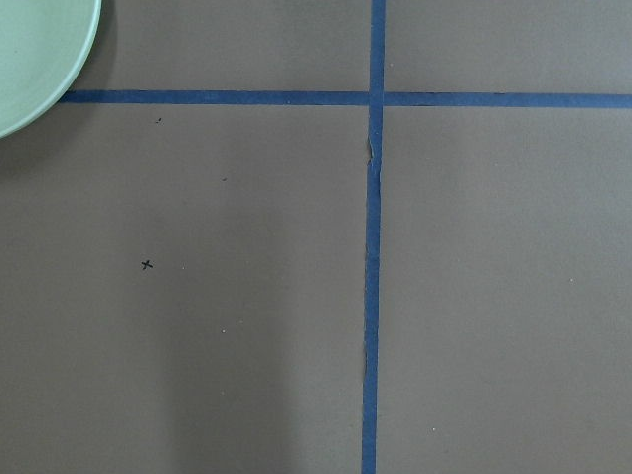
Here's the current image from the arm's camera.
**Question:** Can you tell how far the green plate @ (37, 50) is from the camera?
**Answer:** The green plate @ (37, 50) sits about 0.328m away.

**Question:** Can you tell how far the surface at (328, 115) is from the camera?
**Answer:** The surface at (328, 115) sits about 0.337m away.

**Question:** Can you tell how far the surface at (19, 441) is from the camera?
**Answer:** The surface at (19, 441) sits about 0.345m away.

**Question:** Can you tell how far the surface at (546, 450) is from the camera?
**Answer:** The surface at (546, 450) sits about 0.335m away.

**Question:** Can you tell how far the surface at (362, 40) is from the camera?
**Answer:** The surface at (362, 40) sits about 0.335m away.

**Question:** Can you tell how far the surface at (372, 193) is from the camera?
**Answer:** The surface at (372, 193) sits about 0.336m away.

